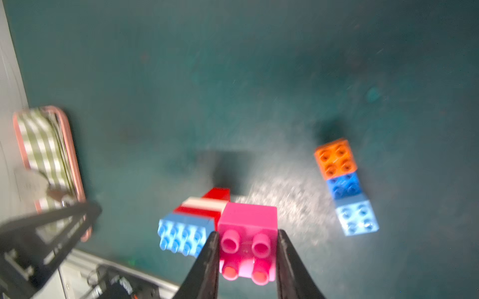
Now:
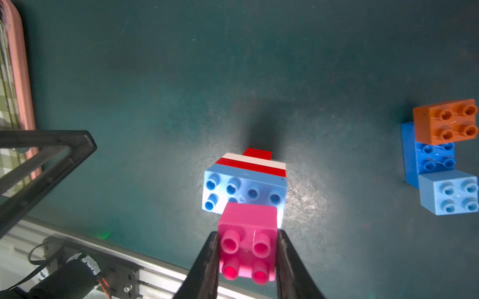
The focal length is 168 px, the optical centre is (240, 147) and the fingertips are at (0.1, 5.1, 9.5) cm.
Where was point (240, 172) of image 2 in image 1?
[186, 218]
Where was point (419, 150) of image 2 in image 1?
[327, 181]
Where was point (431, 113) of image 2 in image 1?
[318, 155]
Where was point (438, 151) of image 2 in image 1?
[342, 180]
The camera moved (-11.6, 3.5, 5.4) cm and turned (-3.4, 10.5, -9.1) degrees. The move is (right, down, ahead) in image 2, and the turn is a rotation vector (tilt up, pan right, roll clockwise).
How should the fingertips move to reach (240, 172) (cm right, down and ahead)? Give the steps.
Match in image 1: (186, 218)
Lens distortion: small
Corrected for the turn = (186, 218) rotated by (3.4, -10.5, 9.1) degrees = (140, 200)
Shift in x = 140 - 240 = -100 px
Pixels from centre = 140 - 240 = -100 px
Depth = (focal length × move right - pixels from centre × move ahead) / shift = (168 × (-11.6) - (-100) × 5.4) / (-100) = (-1948.8 - (-540)) / (-100) = -1408.8 / (-100) = 14.1 cm
Right of the camera = (x - centre x) × depth / focal length = (240 - 240) × 14.1 / 168 = 0.0 cm
Down from the camera = (y - centre y) × depth / focal length = (172 - 147) × 14.1 / 168 = 2.1 cm
From the fingertips = (right, down, depth) - fingertips = (0.0, 2.1, 14.1) - (0.1, 5.1, 9.5) = (-0.1, -3.0, 4.6) cm
Between the fingers? no
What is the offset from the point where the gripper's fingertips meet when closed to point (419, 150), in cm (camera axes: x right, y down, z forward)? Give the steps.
Match in image 1: (327, 181)
Lens distortion: small
Corrected for the turn = (327, 181) rotated by (3.4, -10.5, 9.1) degrees = (285, 179)
Shift in x = 285 - 419 = -134 px
Pixels from centre = 285 - 240 = 45 px
Depth = (focal length × move right - pixels from centre × move ahead) / shift = (168 × (-11.6) - 45 × 5.4) / (-134) = (-1948.8 - 243) / (-134) = -2191.8 / (-134) = 16.4 cm
Right of the camera = (x - centre x) × depth / focal length = (419 - 240) × 16.4 / 168 = 17.5 cm
Down from the camera = (y - centre y) × depth / focal length = (150 - 147) × 16.4 / 168 = 0.3 cm
From the fingertips = (right, down, depth) - fingertips = (17.5, 0.3, 16.4) - (0.1, 5.1, 9.5) = (17.4, -4.8, 6.9) cm
Between the fingers? no
